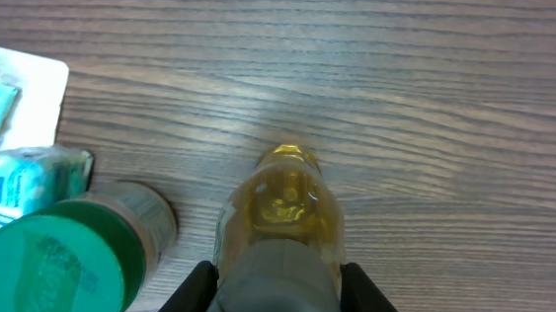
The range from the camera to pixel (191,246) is 22.8 cm.
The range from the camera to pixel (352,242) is 22.9 cm.
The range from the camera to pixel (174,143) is 22.1 cm.
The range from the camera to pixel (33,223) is 14.1 cm.
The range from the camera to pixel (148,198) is 20.2 cm.
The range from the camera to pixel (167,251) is 20.4 cm.
